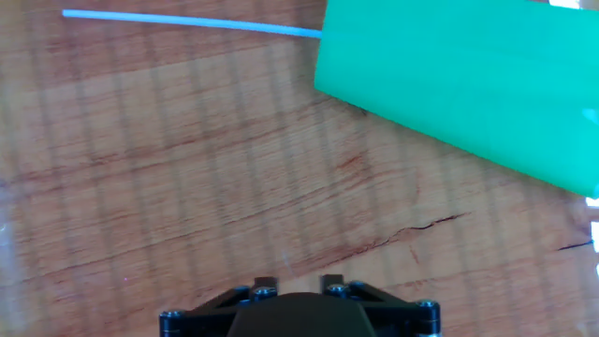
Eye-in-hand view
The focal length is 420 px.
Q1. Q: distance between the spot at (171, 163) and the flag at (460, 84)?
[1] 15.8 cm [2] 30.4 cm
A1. [2] 30.4 cm

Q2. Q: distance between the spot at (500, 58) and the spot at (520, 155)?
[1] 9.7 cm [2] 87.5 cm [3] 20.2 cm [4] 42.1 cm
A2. [1] 9.7 cm

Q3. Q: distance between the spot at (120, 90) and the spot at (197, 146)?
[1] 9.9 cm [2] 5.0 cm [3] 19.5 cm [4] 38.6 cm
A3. [1] 9.9 cm

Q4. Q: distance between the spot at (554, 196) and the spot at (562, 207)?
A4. 1.5 cm.

